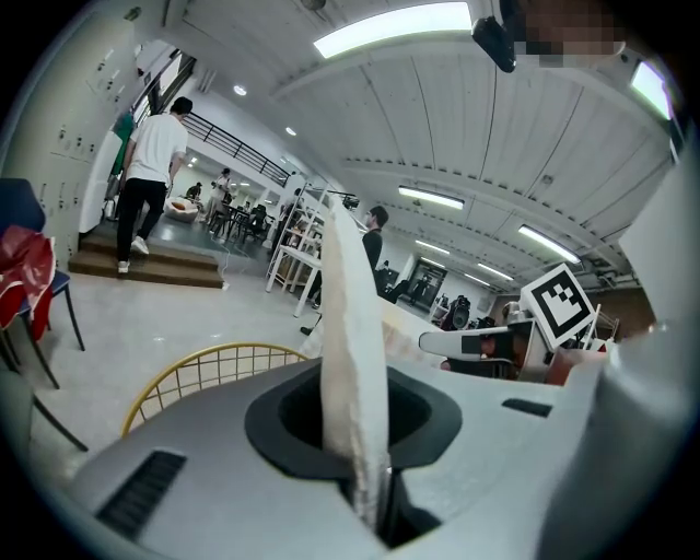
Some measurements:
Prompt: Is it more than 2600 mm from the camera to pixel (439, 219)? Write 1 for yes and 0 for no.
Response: 1

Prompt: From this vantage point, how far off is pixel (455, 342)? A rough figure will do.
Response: 16 cm.

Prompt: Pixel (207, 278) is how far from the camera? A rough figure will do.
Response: 163 cm.

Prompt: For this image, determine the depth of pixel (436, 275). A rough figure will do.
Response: 462 cm.

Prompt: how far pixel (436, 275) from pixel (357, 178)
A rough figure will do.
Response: 352 cm.

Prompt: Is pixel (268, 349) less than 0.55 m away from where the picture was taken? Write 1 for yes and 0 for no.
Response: 0

